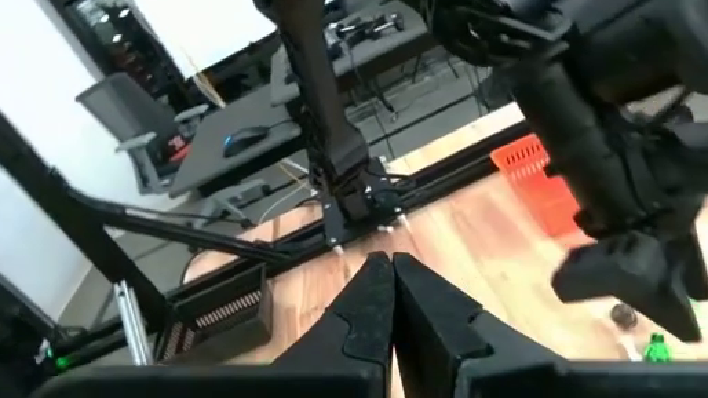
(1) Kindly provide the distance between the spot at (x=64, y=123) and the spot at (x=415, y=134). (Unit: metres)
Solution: approx 2.291 metres
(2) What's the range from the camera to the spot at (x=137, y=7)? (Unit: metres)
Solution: Maybe 2.778 metres.
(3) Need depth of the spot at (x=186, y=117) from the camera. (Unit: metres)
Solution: The spot at (x=186, y=117) sits about 3.061 metres away.
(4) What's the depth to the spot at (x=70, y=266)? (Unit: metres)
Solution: Depth: 3.024 metres.
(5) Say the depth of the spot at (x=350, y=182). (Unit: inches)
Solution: 25.9 inches or so.
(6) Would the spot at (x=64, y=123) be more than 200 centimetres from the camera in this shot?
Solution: yep
